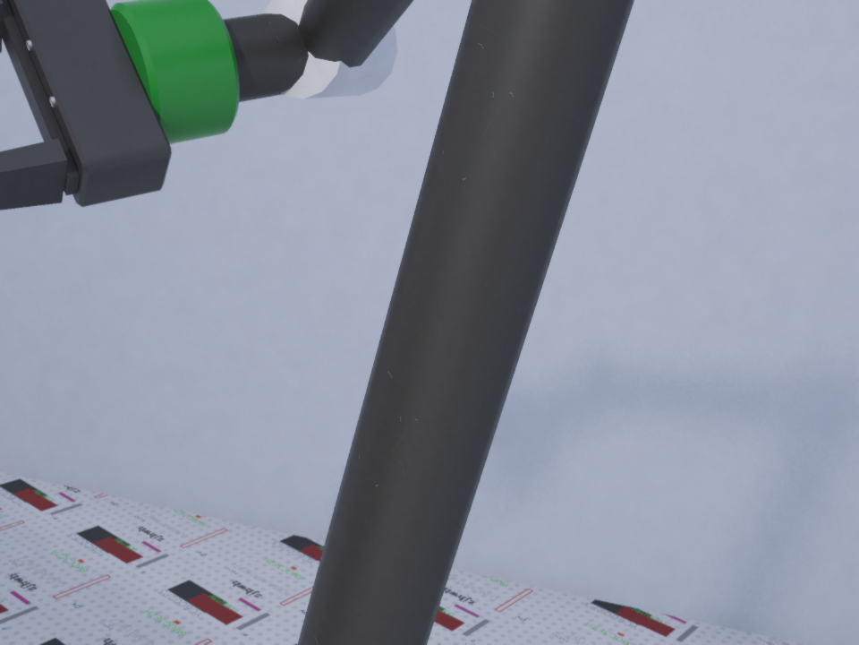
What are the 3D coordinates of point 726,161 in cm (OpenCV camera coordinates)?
(58.6, -31.7, 215.7)

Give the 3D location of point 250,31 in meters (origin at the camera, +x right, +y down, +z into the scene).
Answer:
(-0.094, -0.153, 0.574)

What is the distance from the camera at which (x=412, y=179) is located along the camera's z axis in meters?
2.321

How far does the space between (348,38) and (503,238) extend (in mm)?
276

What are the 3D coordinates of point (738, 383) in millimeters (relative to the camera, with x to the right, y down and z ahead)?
(640, 127, 2261)

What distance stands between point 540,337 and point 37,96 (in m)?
1.866

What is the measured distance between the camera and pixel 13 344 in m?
2.668

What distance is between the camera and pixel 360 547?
0.352m

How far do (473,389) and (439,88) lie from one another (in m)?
1.992

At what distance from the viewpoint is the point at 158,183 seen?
1.801 feet

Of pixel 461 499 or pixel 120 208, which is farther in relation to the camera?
pixel 120 208

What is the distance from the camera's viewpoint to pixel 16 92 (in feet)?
8.185

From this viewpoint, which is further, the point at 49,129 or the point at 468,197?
the point at 49,129

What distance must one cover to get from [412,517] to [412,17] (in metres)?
2.011

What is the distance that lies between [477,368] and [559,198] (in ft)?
0.184

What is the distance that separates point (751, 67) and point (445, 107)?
1.935 metres

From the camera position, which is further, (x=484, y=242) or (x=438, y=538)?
(x=438, y=538)

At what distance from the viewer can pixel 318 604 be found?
370 mm

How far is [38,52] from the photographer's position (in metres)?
0.527

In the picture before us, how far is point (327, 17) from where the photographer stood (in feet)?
1.789

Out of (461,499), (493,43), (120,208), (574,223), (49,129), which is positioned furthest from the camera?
(120,208)

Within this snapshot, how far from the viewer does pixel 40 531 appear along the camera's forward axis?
8.215 feet

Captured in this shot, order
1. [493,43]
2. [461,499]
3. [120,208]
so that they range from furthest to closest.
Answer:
[120,208]
[461,499]
[493,43]
